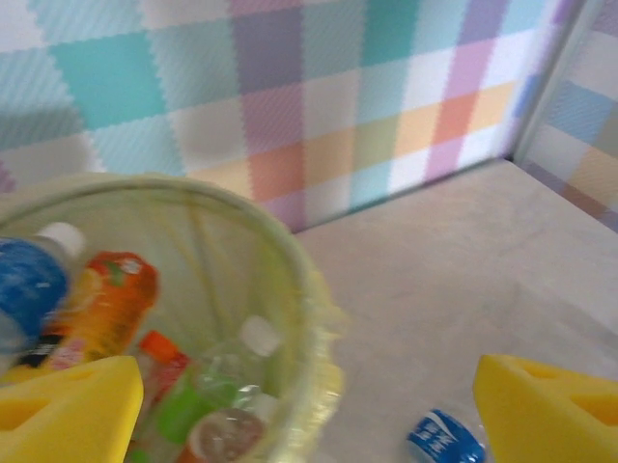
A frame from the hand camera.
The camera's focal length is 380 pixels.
> If the gripper needs to reach the blue-labelled bottle located at (x=35, y=262), does it go right or left from the camera's viewpoint?
left
> If the orange juice bottle located at (x=112, y=296) gets towed away from the middle of the image, which side goes first, left or right?
left
> Measuring the blue-labelled bottle located at (x=35, y=262)'s sideways offset from the gripper along the camera's left-to-right axis, is it positive or negative?
negative
